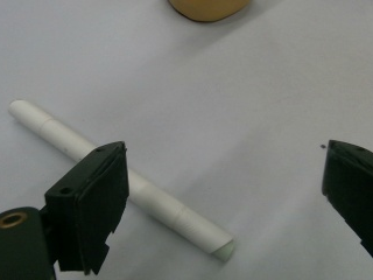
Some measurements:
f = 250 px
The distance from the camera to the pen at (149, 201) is 123 mm.
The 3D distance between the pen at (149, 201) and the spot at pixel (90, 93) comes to 88 mm.
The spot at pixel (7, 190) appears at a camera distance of 135 mm.
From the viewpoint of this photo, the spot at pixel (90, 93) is 169 mm away.
